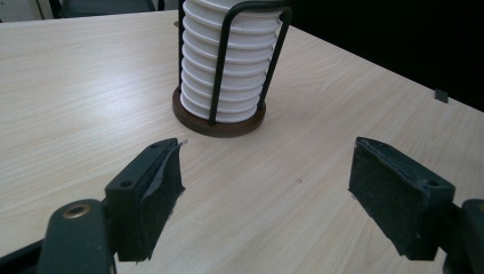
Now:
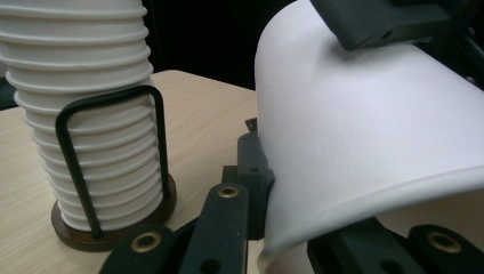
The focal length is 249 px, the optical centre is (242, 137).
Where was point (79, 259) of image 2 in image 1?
[196, 137]
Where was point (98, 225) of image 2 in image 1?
[215, 115]
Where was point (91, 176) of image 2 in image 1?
[226, 71]
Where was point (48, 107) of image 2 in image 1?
[217, 4]
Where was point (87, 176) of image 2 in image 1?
[224, 70]
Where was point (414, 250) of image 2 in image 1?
on the gripper
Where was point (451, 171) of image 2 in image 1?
out of view
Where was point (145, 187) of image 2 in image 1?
[253, 93]
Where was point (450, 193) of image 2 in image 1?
out of view
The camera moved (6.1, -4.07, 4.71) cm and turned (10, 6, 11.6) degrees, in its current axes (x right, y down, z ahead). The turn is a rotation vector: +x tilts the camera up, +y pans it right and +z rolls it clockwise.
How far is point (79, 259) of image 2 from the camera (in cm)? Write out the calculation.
Match in image 1: (196, 137)
Lens distortion: small
Without the rotation = (196, 137) rotated by (-10, -6, -11.6) degrees = (173, 194)
Disparity in x = 173 − 79 = 94 px
Pixels from centre = 173 − 242 = -69 px
Depth = (focal length × move right − pixels from centre × move ahead) ÷ disparity = (249 × 6.1 − (-69) × 4.71) ÷ 94 = (1518.9 − (-324.99)) ÷ 94 = 1843.89 ÷ 94 = 19.6 cm
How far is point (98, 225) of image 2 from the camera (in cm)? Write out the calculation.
Match in image 1: (215, 115)
Lens distortion: small
Without the rotation = (215, 115) rotated by (-10, -6, -11.6) degrees = (189, 167)
Disparity in x = 189 − 98 = 91 px
Pixels from centre = 189 − 242 = -53 px
Depth = (focal length × move right − pixels from centre × move ahead) ÷ disparity = (249 × 6.1 − (-53) × 4.71) ÷ 91 = (1518.9 − (-249.63)) ÷ 91 = 1768.53 ÷ 91 = 19.4 cm
